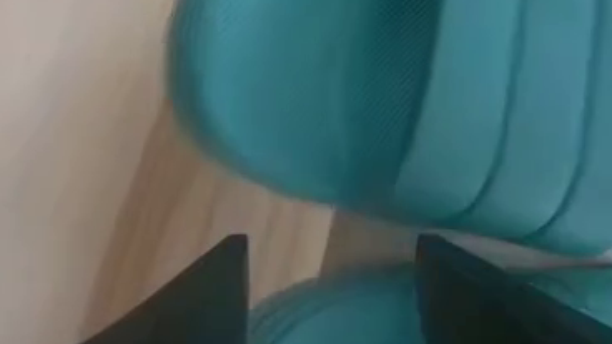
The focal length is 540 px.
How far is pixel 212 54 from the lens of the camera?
0.124 meters

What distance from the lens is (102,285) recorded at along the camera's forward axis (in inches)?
10.94

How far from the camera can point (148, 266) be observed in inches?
11.43

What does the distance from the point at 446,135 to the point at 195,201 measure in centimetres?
19.7

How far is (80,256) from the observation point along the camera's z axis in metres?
0.272

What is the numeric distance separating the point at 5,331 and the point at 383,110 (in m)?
0.222

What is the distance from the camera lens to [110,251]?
0.916 ft

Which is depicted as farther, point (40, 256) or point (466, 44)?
point (40, 256)

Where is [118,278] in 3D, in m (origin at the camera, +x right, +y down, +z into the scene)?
(-0.099, 0.056, 0.282)

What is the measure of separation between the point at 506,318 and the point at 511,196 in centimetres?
7.8

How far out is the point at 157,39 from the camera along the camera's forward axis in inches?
11.32

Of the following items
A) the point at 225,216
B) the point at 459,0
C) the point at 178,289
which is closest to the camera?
the point at 178,289

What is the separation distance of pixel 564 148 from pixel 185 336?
0.122m

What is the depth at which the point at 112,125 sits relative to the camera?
0.909 ft

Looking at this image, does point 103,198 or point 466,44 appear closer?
point 466,44

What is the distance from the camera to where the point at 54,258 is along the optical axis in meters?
0.265

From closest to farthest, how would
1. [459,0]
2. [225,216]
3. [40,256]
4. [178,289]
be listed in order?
[178,289] < [459,0] < [40,256] < [225,216]

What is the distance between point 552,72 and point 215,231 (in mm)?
212

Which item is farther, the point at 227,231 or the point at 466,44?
the point at 227,231

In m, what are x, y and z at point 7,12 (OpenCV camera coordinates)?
(-0.142, -0.076, 0.249)

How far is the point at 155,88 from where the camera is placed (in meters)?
0.288

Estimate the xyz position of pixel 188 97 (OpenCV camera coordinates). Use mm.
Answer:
(-28, -18, 126)

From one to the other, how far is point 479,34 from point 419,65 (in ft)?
0.058
